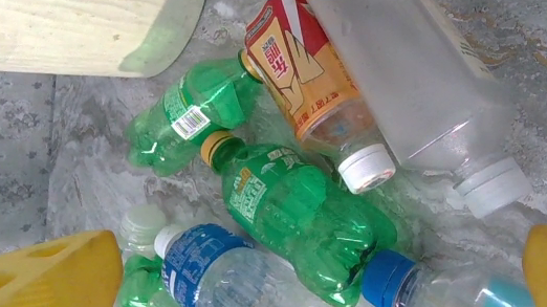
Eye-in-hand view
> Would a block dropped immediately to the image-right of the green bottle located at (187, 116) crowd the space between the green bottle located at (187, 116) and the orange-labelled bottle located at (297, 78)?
yes
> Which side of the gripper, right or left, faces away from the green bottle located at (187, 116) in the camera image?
right
